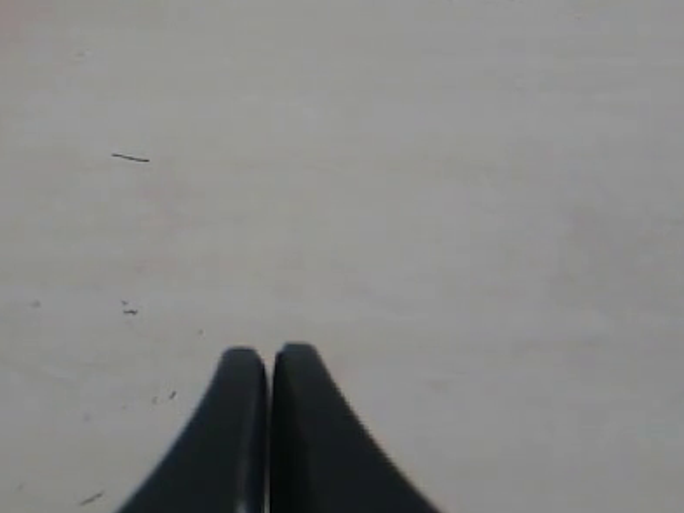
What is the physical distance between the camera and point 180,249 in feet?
1.339

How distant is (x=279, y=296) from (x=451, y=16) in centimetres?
31.3

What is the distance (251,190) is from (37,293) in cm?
12.1

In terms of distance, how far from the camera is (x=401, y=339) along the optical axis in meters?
0.367

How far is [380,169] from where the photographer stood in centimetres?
46.3

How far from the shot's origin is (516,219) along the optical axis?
0.431m

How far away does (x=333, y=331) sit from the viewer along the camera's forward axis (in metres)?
0.369

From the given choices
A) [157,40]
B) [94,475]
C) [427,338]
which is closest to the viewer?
[94,475]

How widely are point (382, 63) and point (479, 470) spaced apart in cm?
30.9

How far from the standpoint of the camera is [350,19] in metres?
0.604

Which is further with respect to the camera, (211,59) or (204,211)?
(211,59)

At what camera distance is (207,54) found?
22.13 inches

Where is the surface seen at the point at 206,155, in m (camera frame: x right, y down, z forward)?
(-0.075, -0.056, 0.470)

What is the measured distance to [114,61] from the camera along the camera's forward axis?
55.2 centimetres

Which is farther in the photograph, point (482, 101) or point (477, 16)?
point (477, 16)

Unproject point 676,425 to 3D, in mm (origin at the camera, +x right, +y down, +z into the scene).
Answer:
(123, 62, 339)

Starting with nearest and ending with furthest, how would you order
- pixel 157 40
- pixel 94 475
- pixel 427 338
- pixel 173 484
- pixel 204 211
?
pixel 173 484 < pixel 94 475 < pixel 427 338 < pixel 204 211 < pixel 157 40

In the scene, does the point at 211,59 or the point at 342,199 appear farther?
the point at 211,59

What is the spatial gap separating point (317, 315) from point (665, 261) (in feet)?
0.535

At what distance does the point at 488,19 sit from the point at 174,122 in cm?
24.6

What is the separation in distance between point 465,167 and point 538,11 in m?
0.212

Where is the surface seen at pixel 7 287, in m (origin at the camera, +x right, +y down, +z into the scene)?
(-0.153, 0.015, 0.385)

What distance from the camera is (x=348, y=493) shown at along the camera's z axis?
0.083m
